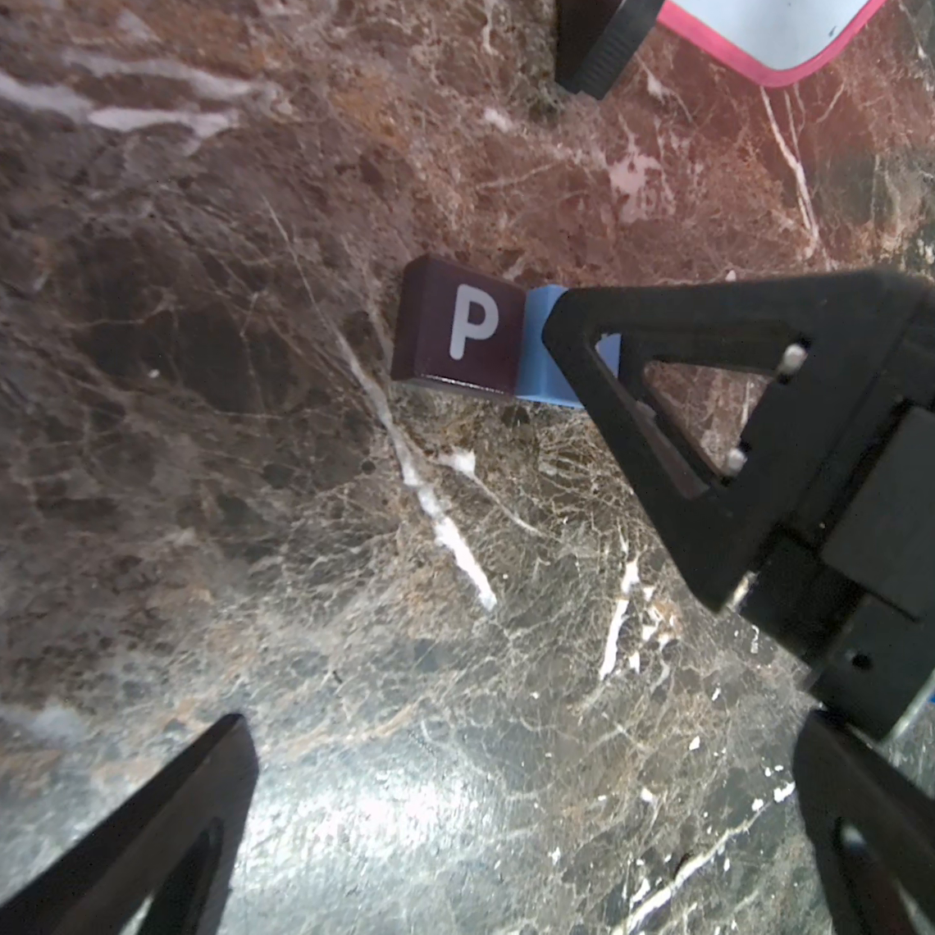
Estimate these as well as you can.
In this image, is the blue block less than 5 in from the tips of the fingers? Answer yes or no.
yes

